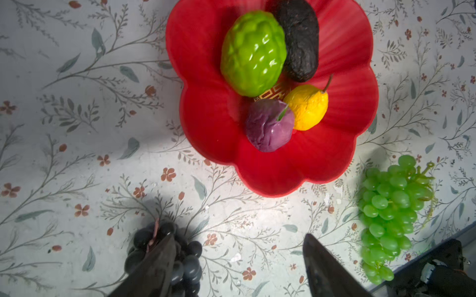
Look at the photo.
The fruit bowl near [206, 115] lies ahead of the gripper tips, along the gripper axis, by 11.8 cm.
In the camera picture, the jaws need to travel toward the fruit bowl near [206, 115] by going up.
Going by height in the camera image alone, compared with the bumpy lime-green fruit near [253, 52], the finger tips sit lower.
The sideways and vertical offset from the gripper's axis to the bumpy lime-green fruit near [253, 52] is 1.6 cm to the right and 9.2 cm up.
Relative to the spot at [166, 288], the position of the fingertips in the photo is higher.
